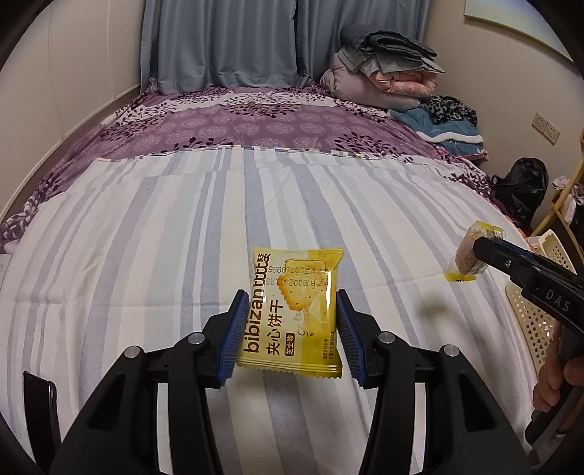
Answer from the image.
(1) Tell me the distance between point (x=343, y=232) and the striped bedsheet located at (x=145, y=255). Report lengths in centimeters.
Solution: 24.6 centimeters
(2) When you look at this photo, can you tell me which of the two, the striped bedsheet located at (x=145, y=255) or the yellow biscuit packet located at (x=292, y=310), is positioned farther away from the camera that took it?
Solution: the striped bedsheet
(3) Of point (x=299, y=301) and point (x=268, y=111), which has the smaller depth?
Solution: point (x=299, y=301)
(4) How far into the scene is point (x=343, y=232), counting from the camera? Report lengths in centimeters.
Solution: 28.1 centimeters
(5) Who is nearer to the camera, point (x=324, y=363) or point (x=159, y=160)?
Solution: point (x=324, y=363)
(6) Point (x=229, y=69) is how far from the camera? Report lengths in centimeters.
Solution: 101.8 centimeters
